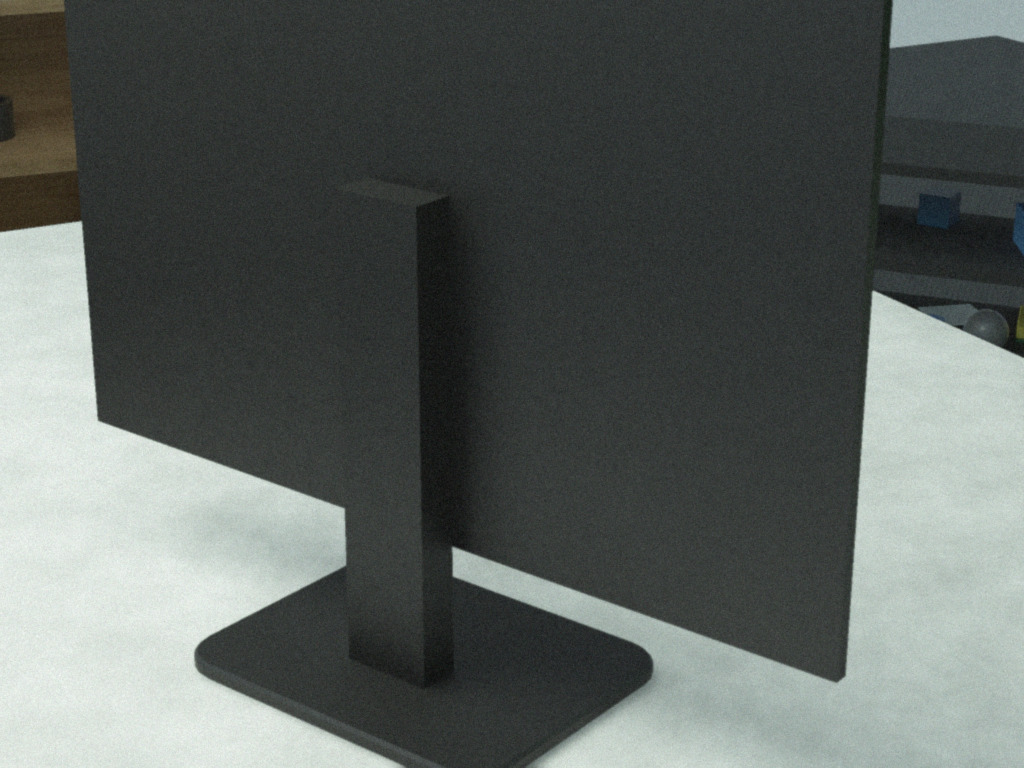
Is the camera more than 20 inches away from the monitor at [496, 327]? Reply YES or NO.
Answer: YES.
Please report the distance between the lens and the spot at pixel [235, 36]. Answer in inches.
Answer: 41.5
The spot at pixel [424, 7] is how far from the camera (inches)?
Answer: 38.1
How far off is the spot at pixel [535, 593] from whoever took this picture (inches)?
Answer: 47.1
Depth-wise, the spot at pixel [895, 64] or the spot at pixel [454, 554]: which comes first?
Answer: spot at pixel [454, 554]
